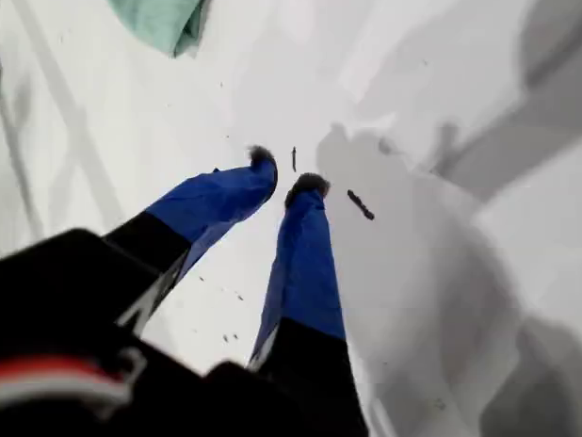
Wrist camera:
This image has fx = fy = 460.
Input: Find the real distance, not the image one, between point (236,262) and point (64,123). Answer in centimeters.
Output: Around 22.8 centimeters.
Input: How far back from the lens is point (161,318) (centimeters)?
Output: Around 29.9 centimeters.
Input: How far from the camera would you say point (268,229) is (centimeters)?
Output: Around 22.1 centimeters.
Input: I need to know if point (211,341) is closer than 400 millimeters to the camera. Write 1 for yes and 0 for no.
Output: 1
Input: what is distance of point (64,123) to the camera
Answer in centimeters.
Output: Around 37.8 centimeters.
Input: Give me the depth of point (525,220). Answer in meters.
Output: Around 0.140 meters.
